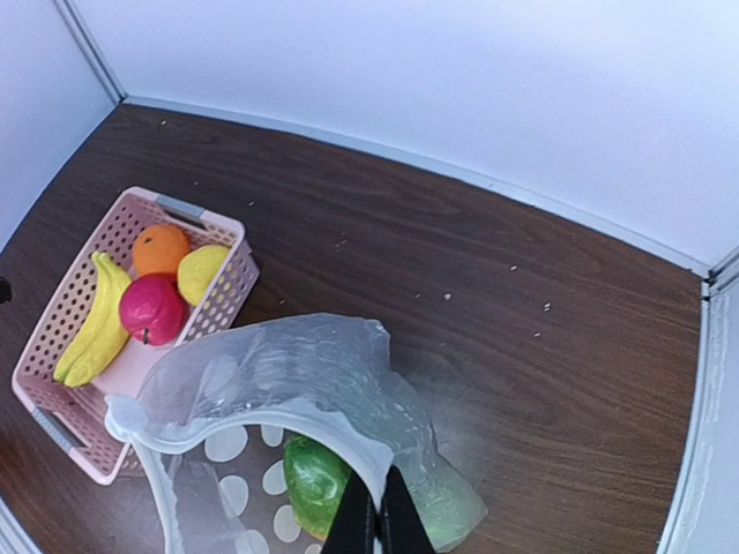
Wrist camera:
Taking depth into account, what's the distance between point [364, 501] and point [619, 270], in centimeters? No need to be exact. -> 46 cm.
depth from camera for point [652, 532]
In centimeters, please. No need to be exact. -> 28 cm.
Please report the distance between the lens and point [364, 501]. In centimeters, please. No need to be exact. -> 7 cm.
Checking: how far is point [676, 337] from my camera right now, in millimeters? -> 371 mm.
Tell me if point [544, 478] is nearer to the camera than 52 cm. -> Yes.
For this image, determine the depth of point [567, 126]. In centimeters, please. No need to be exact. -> 38 cm.
